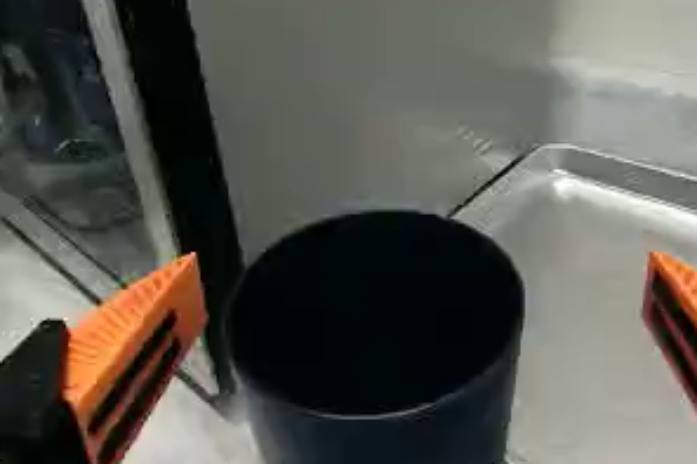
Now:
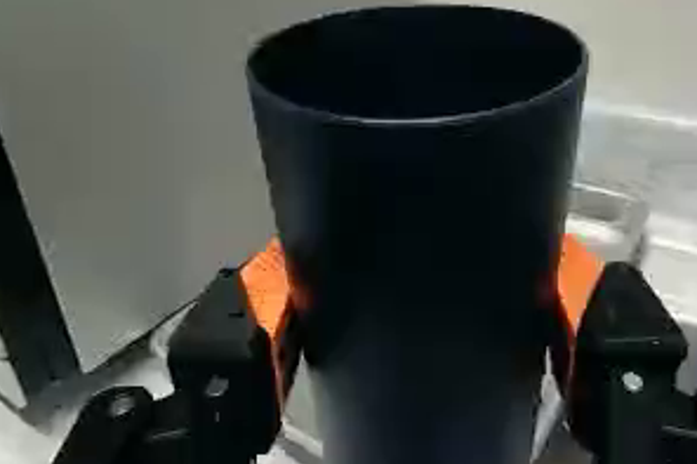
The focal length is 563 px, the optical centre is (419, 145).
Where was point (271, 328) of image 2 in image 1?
moved
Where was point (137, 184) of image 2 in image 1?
[319, 180]
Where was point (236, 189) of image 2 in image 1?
[397, 182]
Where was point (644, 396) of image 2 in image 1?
on the gripper
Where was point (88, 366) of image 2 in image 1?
hidden
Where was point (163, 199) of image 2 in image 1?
[338, 193]
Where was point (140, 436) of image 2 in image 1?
on the gripper
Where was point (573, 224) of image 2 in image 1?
out of view
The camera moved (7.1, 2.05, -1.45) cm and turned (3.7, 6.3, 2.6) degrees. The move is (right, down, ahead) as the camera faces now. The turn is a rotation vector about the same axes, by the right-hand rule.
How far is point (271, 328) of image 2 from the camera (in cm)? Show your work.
Same point in image 1: it moved, so can't triangulate
Estimated depth ≈ 13.0 cm
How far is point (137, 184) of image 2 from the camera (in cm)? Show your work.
Same point in image 1: (319, 180)
Lens distortion: small
Corrected for the turn = (319, 180) rotated by (-3.7, -6.3, -2.6) degrees = (255, 224)
Shift in x = 255 − 137 = 118 px
Pixels from centre = 255 − 419 = -164 px
Depth = (focal length × move right − pixels from centre × move ahead) / shift = (563 × 7.1 − (-164) × (-1.45)) / 118 = (3997.3 − 237.8) / 118 = 3759.5 / 118 = 31.9 cm
